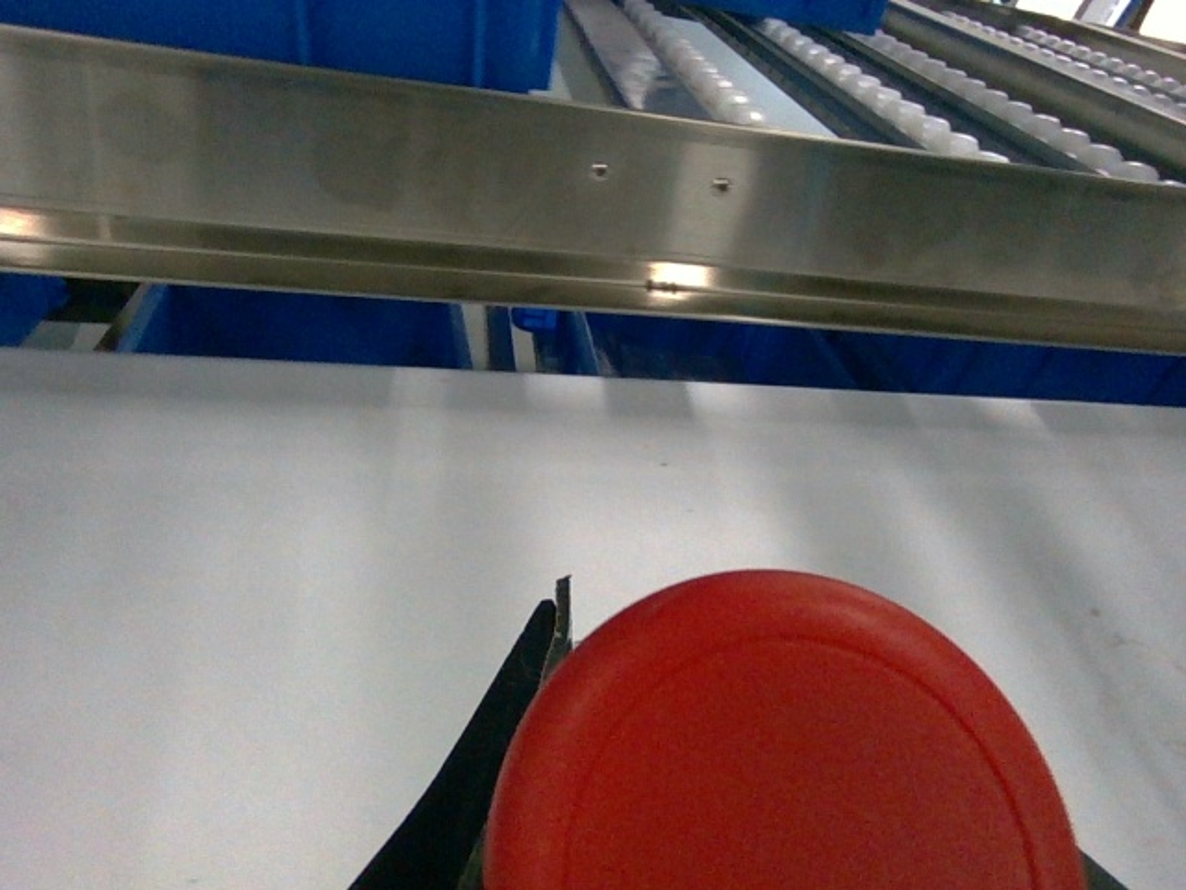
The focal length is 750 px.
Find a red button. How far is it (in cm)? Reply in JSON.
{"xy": [788, 744], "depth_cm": 6.5}
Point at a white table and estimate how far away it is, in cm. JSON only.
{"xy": [225, 594], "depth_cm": 33.5}
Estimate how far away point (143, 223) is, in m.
0.319
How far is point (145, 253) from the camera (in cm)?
33.3
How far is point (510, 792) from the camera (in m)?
0.065
